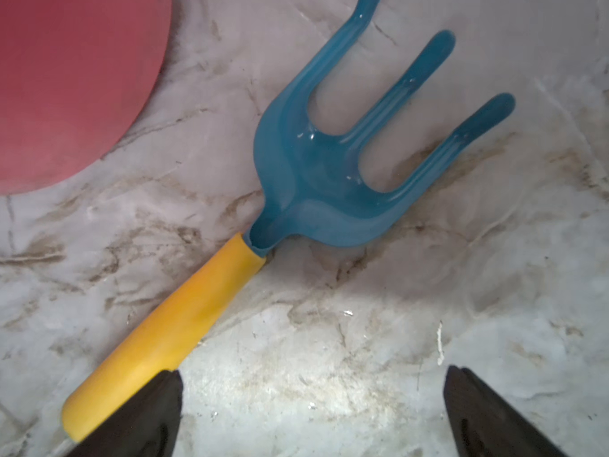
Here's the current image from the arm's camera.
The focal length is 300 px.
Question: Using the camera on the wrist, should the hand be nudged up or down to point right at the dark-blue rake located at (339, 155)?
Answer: Head up to aim at the dark-blue rake located at (339, 155).

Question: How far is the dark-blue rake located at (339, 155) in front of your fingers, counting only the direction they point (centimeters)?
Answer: 6.5 cm or so.

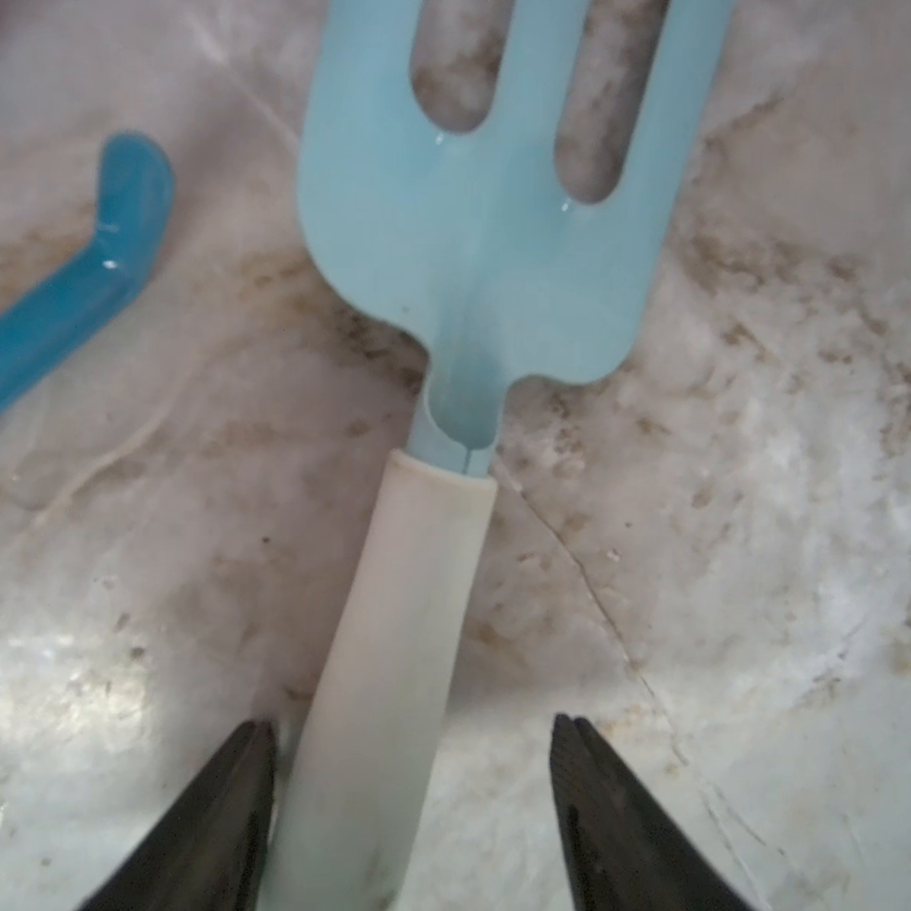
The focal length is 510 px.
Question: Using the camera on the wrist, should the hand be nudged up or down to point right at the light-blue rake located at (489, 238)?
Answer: Head up to aim at the light-blue rake located at (489, 238).

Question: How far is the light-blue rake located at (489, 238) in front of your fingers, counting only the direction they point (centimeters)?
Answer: 2.5 cm or so.

